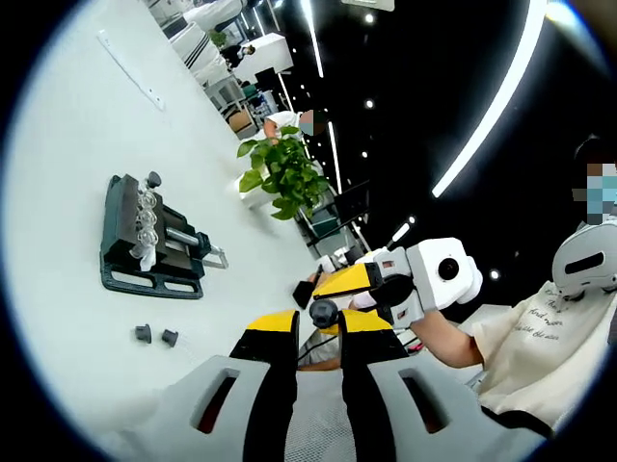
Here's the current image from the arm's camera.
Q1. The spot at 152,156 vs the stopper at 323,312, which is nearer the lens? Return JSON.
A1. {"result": "stopper at 323,312"}

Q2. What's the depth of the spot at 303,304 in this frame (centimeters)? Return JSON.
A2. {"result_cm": 64.8}

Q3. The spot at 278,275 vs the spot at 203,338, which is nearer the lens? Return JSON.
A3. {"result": "spot at 203,338"}

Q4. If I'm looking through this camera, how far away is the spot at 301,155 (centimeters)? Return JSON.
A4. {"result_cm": 66.2}

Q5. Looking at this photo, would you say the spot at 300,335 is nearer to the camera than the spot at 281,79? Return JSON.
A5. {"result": true}

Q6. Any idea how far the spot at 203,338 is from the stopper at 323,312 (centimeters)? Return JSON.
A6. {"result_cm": 18.6}

